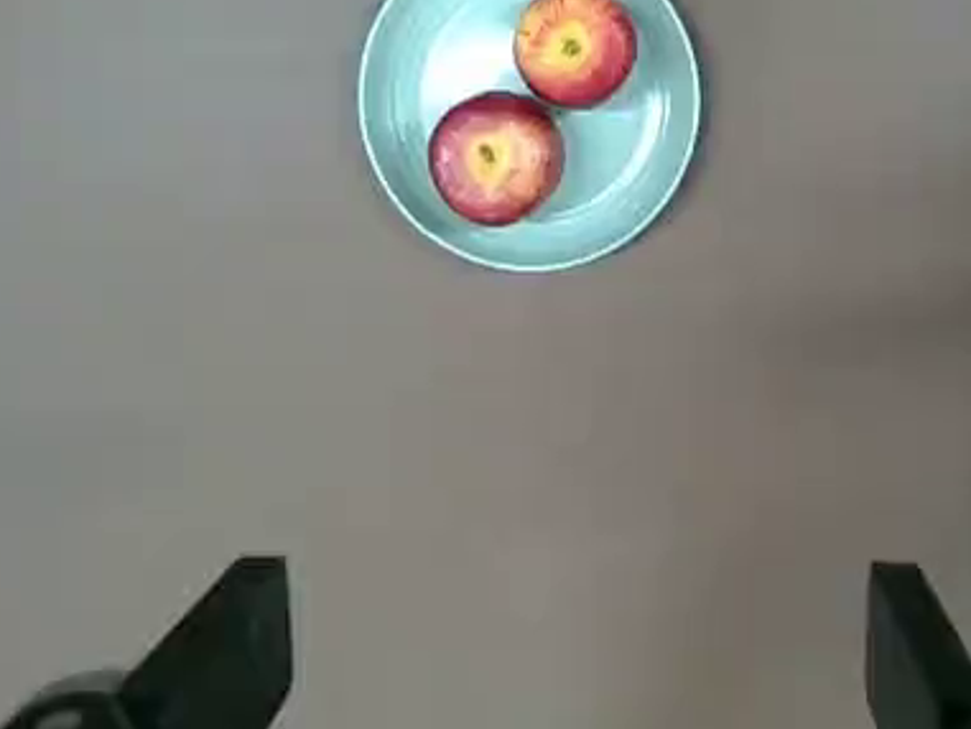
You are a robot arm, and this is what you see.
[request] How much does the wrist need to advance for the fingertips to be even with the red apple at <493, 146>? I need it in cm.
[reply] 39.2 cm ahead.
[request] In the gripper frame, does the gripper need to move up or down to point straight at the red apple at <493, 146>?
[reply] For pointing at the red apple at <493, 146>, the required vertical shift in the end effector's frame is up.
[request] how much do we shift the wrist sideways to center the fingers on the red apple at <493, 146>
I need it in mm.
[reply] 76 mm left to line up with the red apple at <493, 146>.
